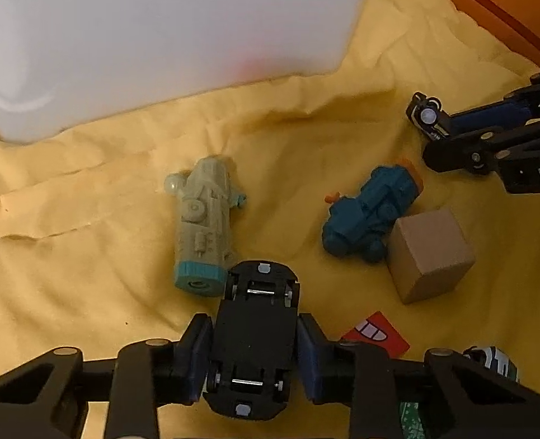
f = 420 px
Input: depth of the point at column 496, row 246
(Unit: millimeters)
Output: 203 mm
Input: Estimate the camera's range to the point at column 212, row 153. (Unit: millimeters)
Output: 212 mm
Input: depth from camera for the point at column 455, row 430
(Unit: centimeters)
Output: 6.1 cm
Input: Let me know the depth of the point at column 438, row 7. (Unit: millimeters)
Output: 341 mm
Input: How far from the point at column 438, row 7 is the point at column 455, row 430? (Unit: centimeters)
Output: 39.1 cm
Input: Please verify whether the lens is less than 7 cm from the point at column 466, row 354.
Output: no
